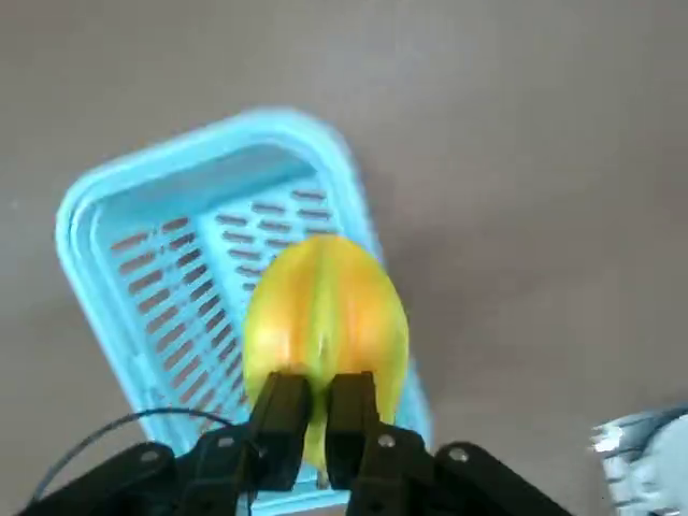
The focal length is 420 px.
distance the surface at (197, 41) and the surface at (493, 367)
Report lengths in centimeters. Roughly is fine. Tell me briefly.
From the surface at (197, 41) to the surface at (493, 367) it is 49 cm.
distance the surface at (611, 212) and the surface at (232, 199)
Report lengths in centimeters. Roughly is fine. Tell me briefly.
From the surface at (611, 212) to the surface at (232, 199) it is 41 cm.
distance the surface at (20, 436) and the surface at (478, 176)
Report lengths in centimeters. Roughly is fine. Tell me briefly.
From the surface at (20, 436) to the surface at (478, 176) it is 71 cm.
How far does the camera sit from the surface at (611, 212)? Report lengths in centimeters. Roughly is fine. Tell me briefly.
From the lens, the surface at (611, 212) is about 44 cm away.
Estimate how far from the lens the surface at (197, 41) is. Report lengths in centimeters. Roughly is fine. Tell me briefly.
In camera coordinates, the surface at (197, 41) has a depth of 43 cm.
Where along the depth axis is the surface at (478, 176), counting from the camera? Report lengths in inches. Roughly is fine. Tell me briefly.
In this image, the depth of the surface at (478, 176) is roughly 17 in.
